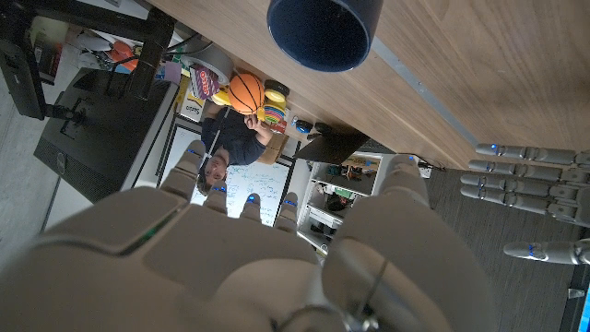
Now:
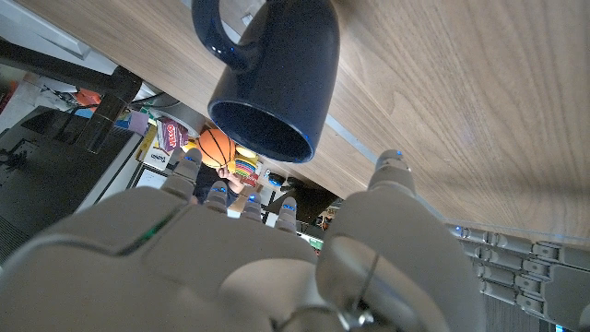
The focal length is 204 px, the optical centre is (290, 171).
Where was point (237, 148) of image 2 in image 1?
[266, 93]
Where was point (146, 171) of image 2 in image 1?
[178, 128]
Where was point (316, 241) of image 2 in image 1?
[343, 190]
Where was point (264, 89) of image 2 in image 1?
out of view
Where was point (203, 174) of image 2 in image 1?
[231, 128]
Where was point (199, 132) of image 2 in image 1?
[229, 78]
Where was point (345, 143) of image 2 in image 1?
[384, 67]
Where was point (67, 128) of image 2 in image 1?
[112, 85]
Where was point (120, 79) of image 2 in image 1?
[154, 23]
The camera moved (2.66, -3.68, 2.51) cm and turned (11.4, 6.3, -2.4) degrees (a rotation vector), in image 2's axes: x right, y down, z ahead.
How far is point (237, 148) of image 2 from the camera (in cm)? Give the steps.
Match in image 1: (266, 93)
Lens distortion: small, but non-square pixels can throw off triangulation
Depth ≈ 66.1 cm
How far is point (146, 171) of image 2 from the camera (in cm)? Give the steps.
Match in image 1: (178, 128)
Lens distortion: small
With the camera's turn undone = (178, 128) rotated by (-11.4, -6.3, 2.4) degrees = (151, 162)
Parallax in y = 162 − 171 = -9 px, too small to triangulate
Depth ≈ 159.7 cm
